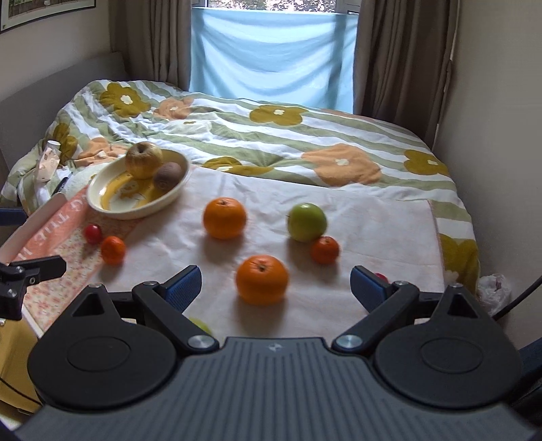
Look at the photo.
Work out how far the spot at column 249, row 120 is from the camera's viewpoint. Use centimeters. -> 111.7
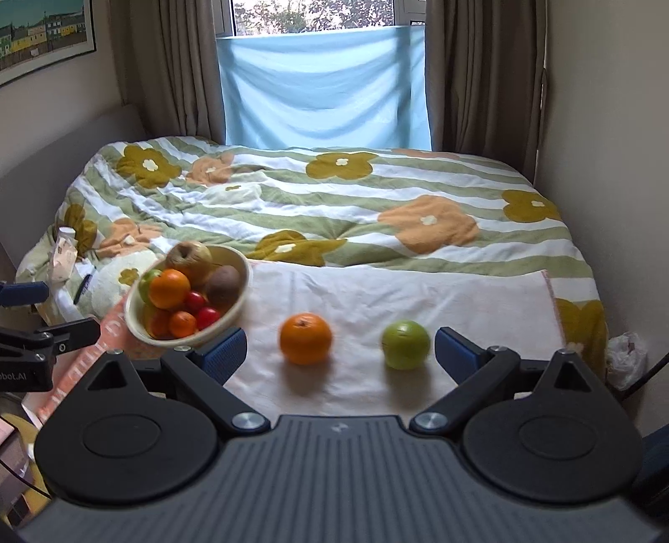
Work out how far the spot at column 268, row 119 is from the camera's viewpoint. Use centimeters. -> 157.5
